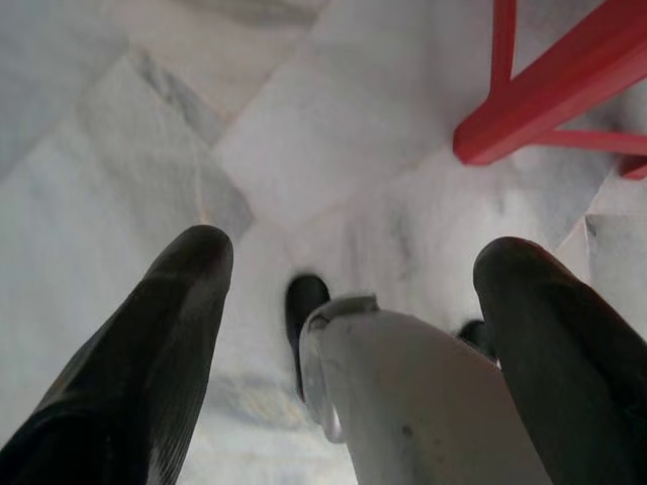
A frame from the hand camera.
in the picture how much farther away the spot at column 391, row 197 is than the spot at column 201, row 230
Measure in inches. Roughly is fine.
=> 22
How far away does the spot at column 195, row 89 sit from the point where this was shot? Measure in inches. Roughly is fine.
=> 25
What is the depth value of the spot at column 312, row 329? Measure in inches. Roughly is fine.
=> 12
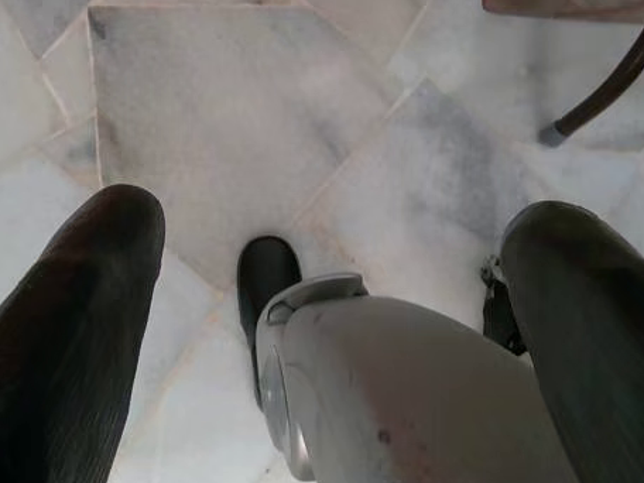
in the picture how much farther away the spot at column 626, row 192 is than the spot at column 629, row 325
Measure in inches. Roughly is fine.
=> 24
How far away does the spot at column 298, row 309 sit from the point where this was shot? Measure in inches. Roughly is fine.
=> 12
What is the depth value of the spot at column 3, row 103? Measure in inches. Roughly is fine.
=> 23
